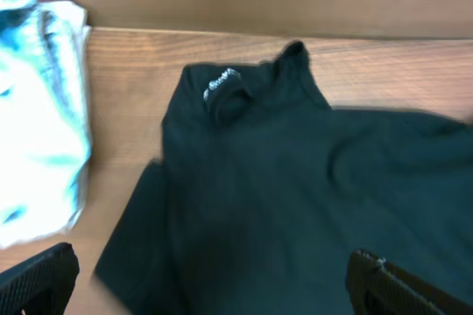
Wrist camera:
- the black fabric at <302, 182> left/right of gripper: right
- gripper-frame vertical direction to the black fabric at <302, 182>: down
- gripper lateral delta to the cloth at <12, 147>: left by 6.5 in
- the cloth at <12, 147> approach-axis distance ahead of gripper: 5.6 in
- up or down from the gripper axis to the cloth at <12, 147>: down
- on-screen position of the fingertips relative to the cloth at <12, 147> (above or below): below
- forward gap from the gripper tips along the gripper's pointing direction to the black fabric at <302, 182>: 8.0 in
